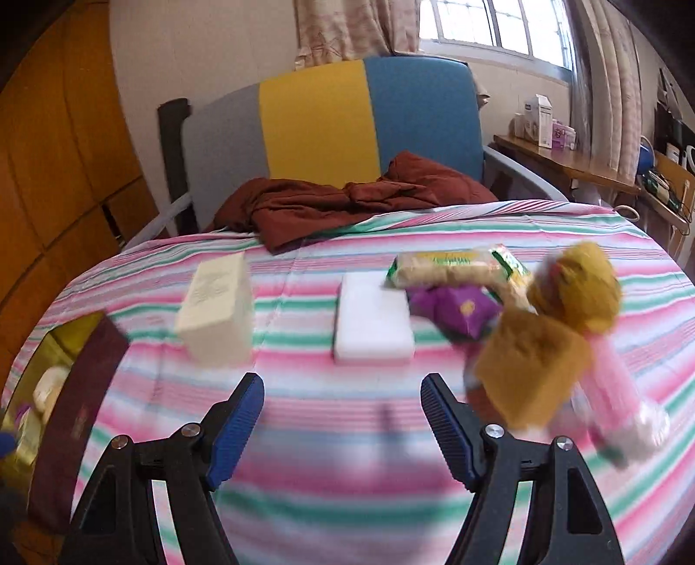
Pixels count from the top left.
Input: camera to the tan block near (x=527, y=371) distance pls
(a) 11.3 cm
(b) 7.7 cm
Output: a
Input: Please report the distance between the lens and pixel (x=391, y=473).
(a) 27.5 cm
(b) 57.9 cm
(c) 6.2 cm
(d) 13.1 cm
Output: d
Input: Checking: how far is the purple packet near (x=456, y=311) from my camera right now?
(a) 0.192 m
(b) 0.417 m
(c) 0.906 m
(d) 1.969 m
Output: a
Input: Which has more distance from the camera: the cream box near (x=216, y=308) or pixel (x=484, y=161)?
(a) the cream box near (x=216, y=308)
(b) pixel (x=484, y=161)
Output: b
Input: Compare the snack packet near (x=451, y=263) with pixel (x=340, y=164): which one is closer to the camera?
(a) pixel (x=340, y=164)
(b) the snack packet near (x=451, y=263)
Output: b
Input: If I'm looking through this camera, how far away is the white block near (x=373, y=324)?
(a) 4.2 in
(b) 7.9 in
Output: b
